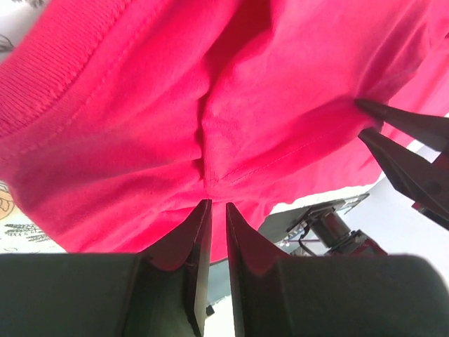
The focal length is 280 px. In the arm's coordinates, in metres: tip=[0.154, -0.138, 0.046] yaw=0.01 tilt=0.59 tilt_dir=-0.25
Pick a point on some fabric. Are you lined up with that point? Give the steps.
Fabric: at (161, 128)
Spot straight below the gripper: (189, 165)
Offset right in the picture ≈ -0.011 m
Offset up in the picture ≈ 0.037 m
Picture right, in the arm's axes = (cos(yaw), sin(yaw)) = (cos(0.01), sin(0.01)) = (1.000, 0.010)
Picture up, in the arm's axes = (-sin(yaw), cos(yaw)) = (-0.010, 1.000)
Move = offset right × picture right + offset up × picture up = -0.011 × (1.000, 0.010) + 0.037 × (-0.010, 1.000) = (-0.011, 0.037) m
Goal = tip + move = (0.154, -0.138) + (-0.011, 0.037) = (0.143, -0.101) m
Distance to move = √((-0.011)² + 0.037²) = 0.039 m
Lined up (within 0.02 m)? 0.039 ≥ 0.02, so no
